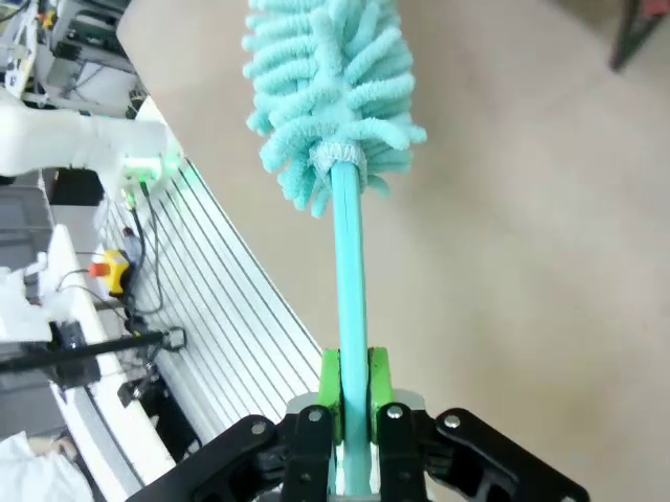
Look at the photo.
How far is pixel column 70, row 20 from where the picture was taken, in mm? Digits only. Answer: 1492
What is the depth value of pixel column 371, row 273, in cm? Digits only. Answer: 35.9
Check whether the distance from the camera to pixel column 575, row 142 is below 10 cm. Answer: No.
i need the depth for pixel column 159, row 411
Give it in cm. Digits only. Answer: 73.5
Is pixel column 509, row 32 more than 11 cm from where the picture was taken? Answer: Yes.
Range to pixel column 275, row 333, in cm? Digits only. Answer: 61.5
